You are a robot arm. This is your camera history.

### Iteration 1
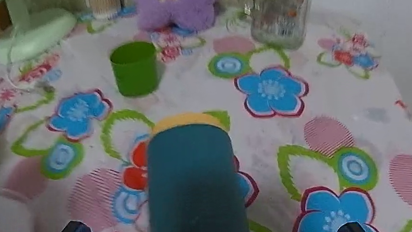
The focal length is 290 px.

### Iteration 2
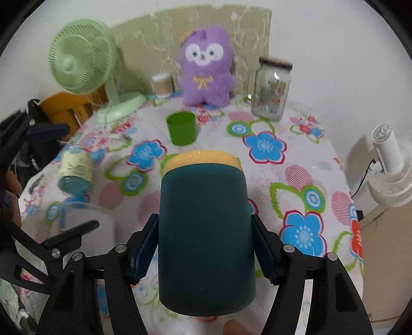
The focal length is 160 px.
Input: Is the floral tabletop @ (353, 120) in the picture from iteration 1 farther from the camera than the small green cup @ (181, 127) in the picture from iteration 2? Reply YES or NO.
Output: YES
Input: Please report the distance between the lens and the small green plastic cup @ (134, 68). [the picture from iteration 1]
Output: Roughly 0.290 m
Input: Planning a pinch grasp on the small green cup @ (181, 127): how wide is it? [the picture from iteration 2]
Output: Roughly 0.047 m
